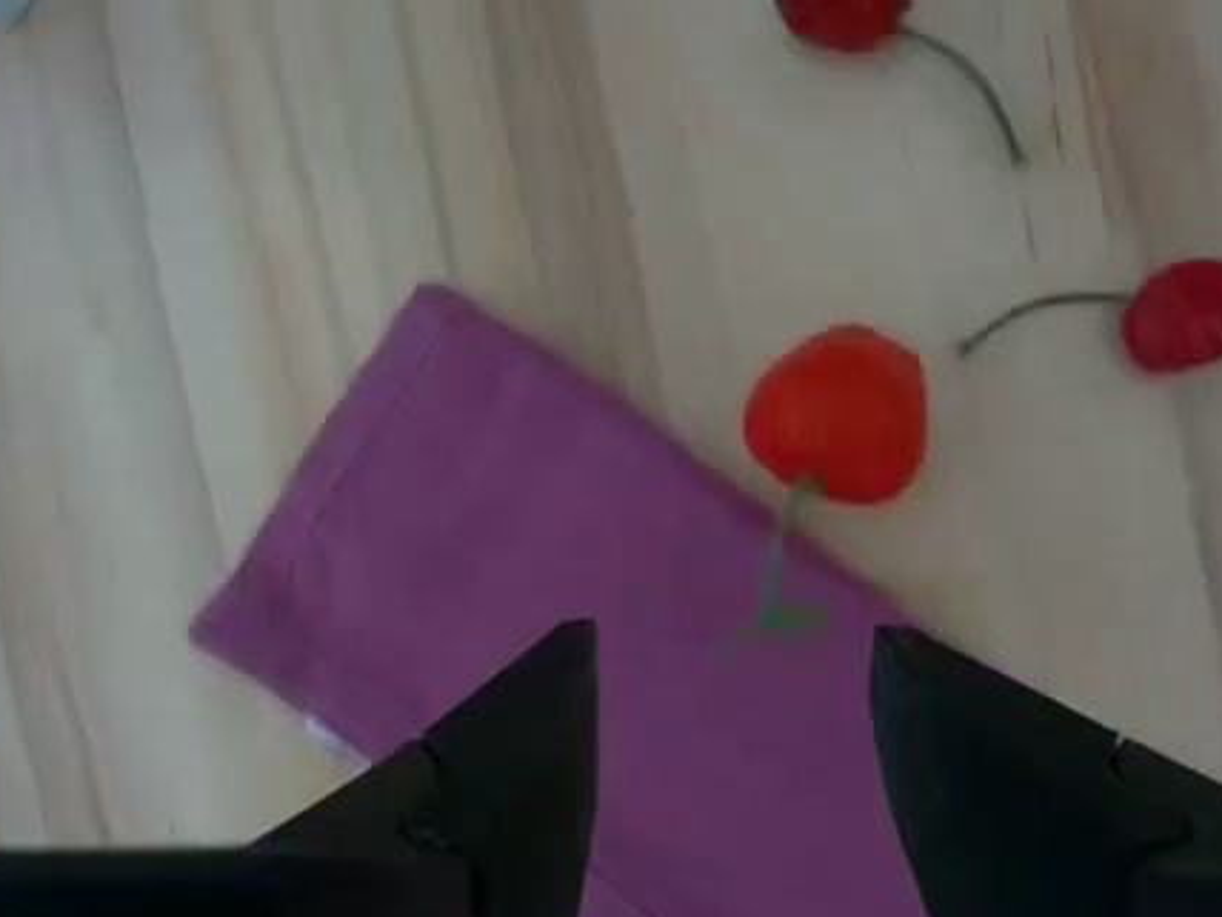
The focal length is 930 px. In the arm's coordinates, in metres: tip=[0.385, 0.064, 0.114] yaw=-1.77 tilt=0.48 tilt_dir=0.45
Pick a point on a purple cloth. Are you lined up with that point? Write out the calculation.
Purple cloth: pixel (498, 527)
Where the gripper would land: (844, 603)
Offset right in the picture ≈ -0.087 m
Offset up in the picture ≈ 0.019 m
Picture right, in the arm's axes = (cos(yaw), sin(yaw)) = (cos(-1.77), sin(-1.77)) = (-0.198, -0.980)
Picture up, in the arm's axes = (-sin(yaw), cos(yaw)) = (0.980, -0.198)
Move = offset right × picture right + offset up × picture up = -0.087 × (-0.198, -0.980) + 0.019 × (0.980, -0.198) = (0.036, 0.081) m
New position = tip + move = (0.385, 0.064) + (0.036, 0.081) = (0.421, 0.145) m
Distance to move = √(0.036² + 0.081²) = 0.089 m
Lined up (within 0.02 m)? 0.089 ≥ 0.02, so no
